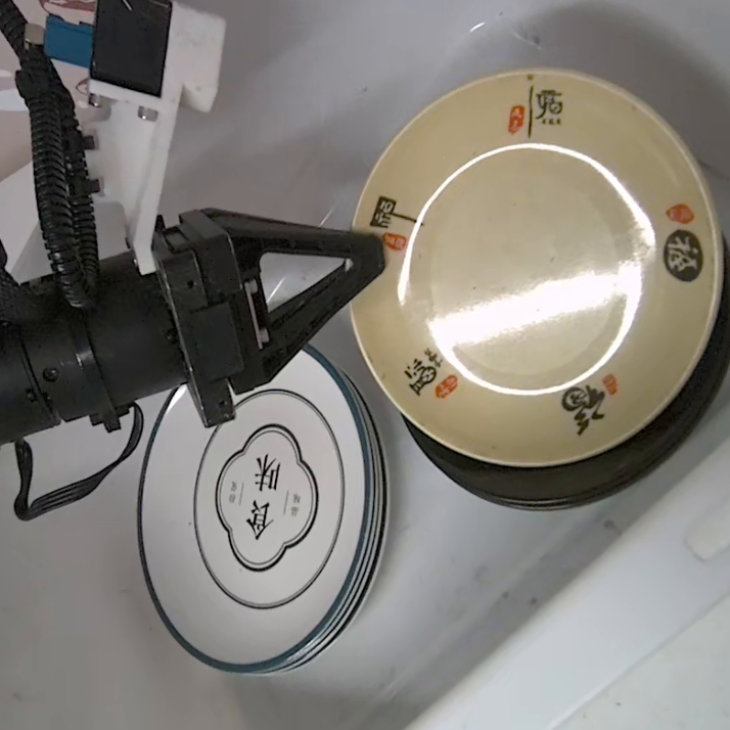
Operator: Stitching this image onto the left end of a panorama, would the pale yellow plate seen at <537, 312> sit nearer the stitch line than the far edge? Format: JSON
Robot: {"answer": "yes"}
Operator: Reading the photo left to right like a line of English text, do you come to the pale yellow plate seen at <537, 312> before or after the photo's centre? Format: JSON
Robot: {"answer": "after"}
